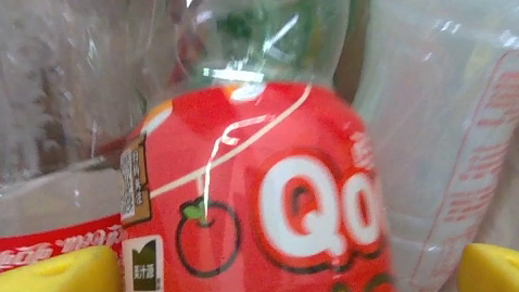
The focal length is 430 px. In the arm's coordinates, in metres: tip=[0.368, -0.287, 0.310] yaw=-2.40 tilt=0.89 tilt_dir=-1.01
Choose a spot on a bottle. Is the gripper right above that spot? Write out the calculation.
Bottle: at (255, 250)
Spot straight below the gripper: (288, 267)
Gap right in the image ≈ -0.010 m
Gap up in the image ≈ 0.002 m
Image right, in the arm's axes = (cos(yaw), sin(yaw)) = (cos(-2.40), sin(-2.40)) = (-0.737, -0.675)
Image up, in the arm's axes = (-sin(yaw), cos(yaw)) = (0.675, -0.737)
Move = gap right × image right + gap up × image up = -0.010 × (-0.737, -0.675) + 0.002 × (0.675, -0.737) = (0.009, 0.005) m
Target = tip + move = (0.368, -0.287) + (0.009, 0.005) = (0.377, -0.282) m
Distance to move = √(0.009² + 0.005²) = 0.010 m
Lined up (within 0.02 m)? 0.010 < 0.02, so yes
